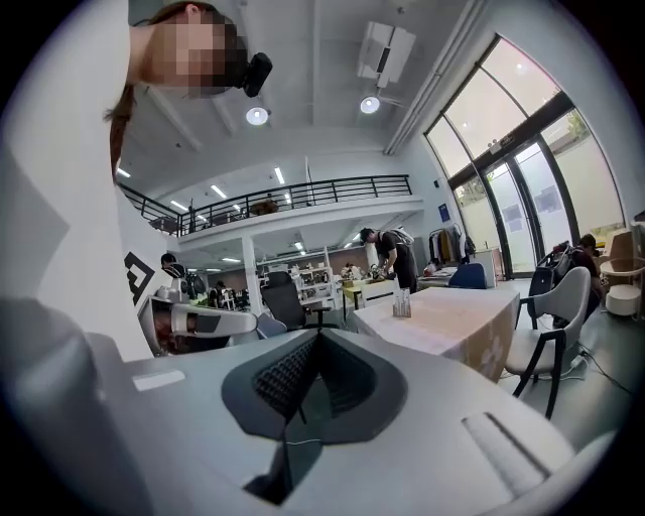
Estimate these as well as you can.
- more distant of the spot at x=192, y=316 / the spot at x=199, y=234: spot at x=199, y=234
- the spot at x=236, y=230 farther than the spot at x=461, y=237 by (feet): 4
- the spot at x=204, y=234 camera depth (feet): 13
